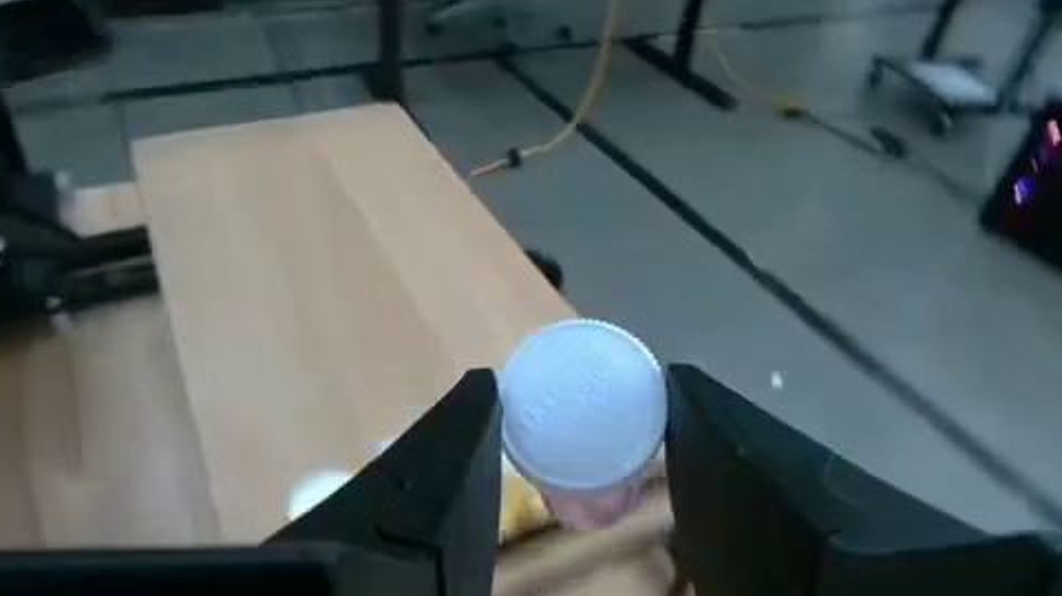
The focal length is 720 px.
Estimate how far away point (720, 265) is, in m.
2.10
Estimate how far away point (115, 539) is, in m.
0.41
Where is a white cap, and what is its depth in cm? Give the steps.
Pixel: (581, 374)
Edges: (582, 321), (582, 488)
Apparent span = 488 - 321 = 167 px
Physical span ≈ 2.6 cm
Depth = focal length · physical span / apparent span = 720 · 2.6 / 167 = 11.2 cm
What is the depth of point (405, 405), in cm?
32.4
